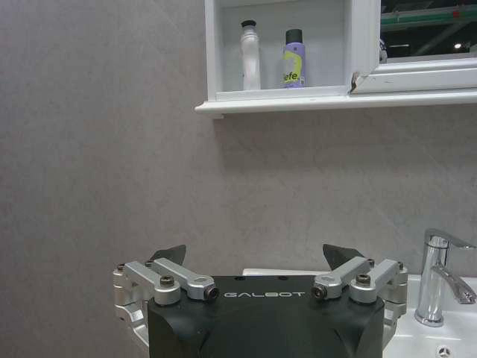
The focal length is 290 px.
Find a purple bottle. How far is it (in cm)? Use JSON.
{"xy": [294, 51], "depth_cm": 55.1}
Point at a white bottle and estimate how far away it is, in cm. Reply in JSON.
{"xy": [250, 56], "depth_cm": 57.3}
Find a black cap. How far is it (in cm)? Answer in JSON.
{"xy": [294, 35], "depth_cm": 55.2}
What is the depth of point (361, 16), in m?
0.500
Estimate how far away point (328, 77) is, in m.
0.651
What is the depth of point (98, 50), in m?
0.678
